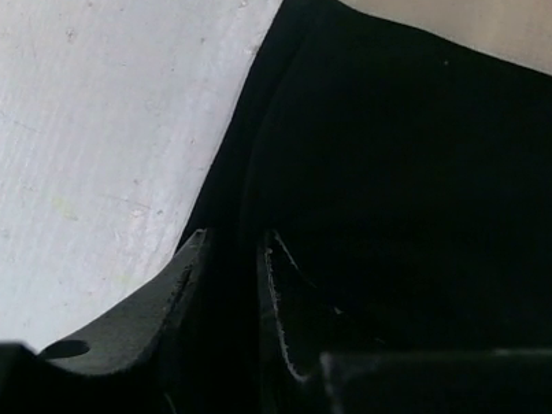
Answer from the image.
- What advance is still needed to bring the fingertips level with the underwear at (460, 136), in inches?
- 0.5 inches
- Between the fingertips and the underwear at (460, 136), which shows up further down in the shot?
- the fingertips
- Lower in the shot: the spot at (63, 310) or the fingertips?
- the spot at (63, 310)
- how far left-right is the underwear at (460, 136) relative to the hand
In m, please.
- 0.059 metres to the right
